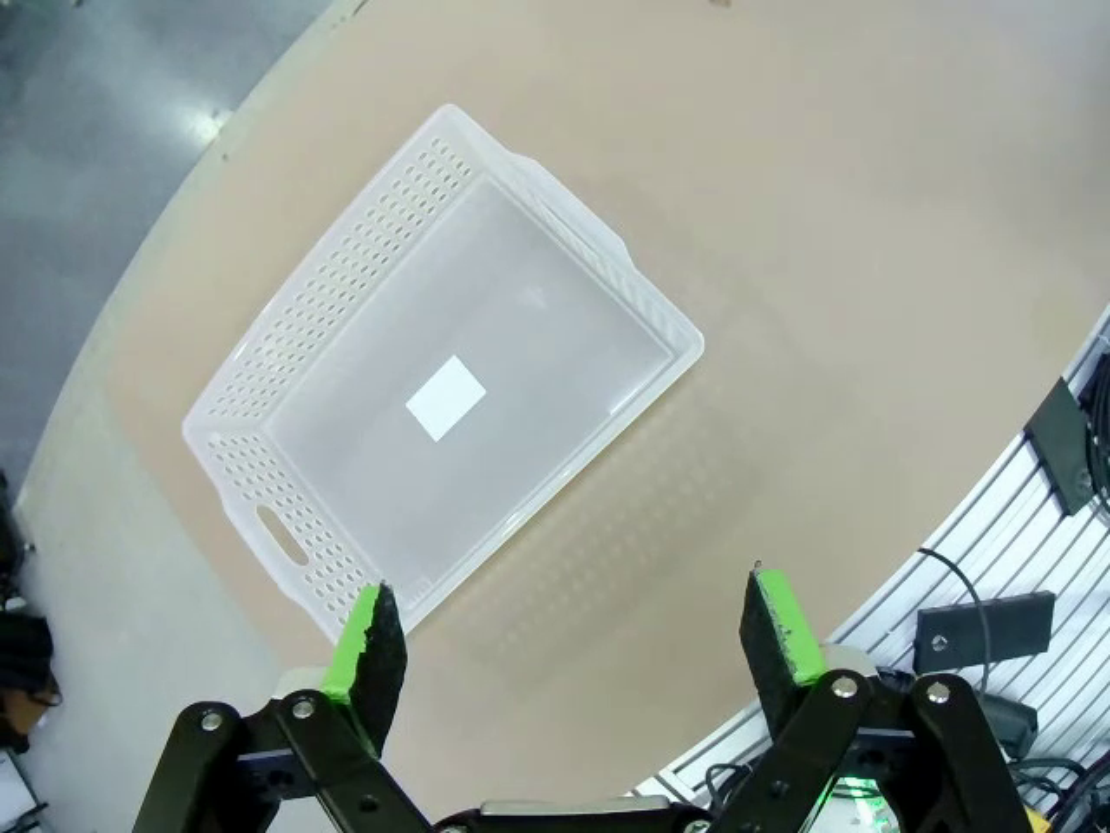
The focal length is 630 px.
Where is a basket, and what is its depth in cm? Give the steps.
Position in the image: (262, 471)
Endpoints: (300, 264), (542, 506)
Span in the image = sqrt((542 - 300)^2 + (506 - 264)^2) = 342 px
Physical span ≈ 21.9 cm
Distance = focal length * physical span / span in the image = 630 * 21.9 / 342 = 40.3 cm
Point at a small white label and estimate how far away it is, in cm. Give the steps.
Position in the image: (448, 396)
Endpoints: (420, 423), (470, 373)
Span in the image = sqrt((470 - 420)^2 + (423 - 373)^2) = 71 px
Physical span ≈ 5.0 cm
Distance = focal length * physical span / span in the image = 630 * 5.0 / 71 = 44.4 cm
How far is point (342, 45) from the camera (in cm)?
43.7
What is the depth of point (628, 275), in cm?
35.4
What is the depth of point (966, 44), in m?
0.330
